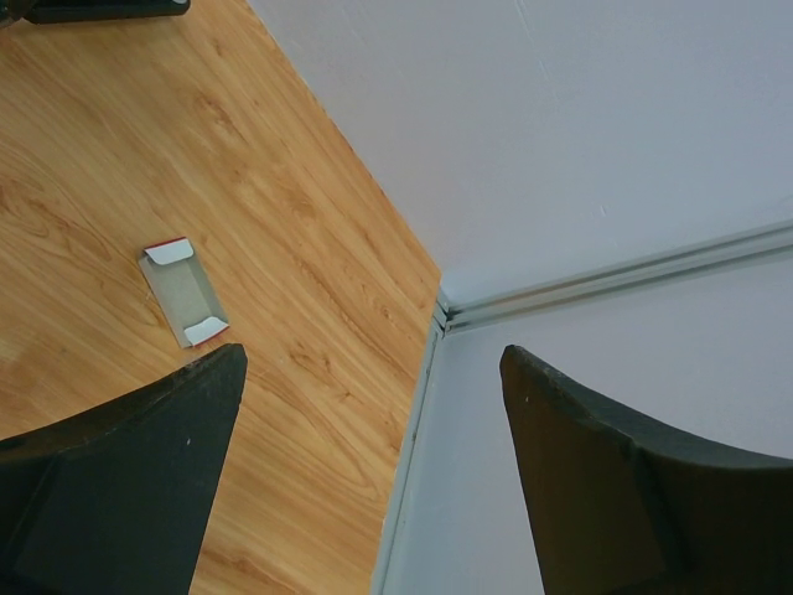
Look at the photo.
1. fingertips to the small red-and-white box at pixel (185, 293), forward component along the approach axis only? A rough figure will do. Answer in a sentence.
Depth-wise, along the approach, the small red-and-white box at pixel (185, 293) lies in front of the fingers by 14 cm.
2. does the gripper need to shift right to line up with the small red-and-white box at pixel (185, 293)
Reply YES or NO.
NO
